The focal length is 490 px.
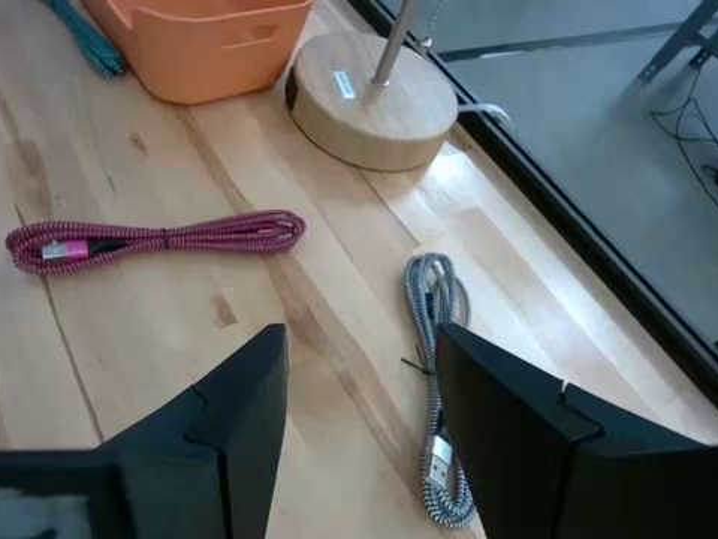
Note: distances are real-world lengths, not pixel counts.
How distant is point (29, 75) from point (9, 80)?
0.013 metres

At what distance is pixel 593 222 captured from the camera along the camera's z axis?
0.406 meters

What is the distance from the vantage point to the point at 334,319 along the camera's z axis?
29.9 centimetres

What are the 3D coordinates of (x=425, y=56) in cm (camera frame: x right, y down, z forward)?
(6.3, -20.4, 46.8)

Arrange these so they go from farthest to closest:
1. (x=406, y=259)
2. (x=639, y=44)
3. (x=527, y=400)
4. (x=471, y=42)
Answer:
(x=639, y=44) > (x=471, y=42) > (x=406, y=259) > (x=527, y=400)

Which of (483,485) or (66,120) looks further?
(66,120)

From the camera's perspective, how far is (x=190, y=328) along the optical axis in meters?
0.266

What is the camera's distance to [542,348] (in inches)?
13.22

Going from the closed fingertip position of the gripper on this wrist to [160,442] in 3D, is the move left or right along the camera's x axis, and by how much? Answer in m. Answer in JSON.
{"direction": "left", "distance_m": 0.027}

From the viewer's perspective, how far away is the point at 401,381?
289 mm

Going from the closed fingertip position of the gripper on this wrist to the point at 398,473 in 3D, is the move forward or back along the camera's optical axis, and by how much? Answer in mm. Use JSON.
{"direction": "forward", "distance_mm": 148}

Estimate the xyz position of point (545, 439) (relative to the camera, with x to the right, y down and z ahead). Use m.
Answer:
(0.025, 0.023, 0.066)

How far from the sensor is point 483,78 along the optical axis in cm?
214.0

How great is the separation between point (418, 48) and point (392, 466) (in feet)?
1.258

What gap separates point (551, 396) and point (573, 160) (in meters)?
2.136

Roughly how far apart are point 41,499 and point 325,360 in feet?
0.819

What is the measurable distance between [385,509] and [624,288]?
0.257 meters

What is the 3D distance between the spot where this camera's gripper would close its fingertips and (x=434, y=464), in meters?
0.166

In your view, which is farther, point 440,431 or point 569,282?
point 569,282

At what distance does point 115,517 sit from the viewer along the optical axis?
1.39 inches

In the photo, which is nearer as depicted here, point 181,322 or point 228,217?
point 181,322

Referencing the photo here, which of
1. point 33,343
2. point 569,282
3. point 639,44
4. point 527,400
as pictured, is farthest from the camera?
point 639,44

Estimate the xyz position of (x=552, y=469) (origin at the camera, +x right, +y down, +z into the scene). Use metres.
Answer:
(0.025, 0.026, 0.065)

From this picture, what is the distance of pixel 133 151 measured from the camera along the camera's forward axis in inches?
12.69

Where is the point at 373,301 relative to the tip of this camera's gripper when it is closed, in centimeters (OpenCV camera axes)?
(0.5, 0.3, 20.5)

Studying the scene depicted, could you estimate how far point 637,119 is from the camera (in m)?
2.345

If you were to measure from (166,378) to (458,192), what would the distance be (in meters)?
0.264
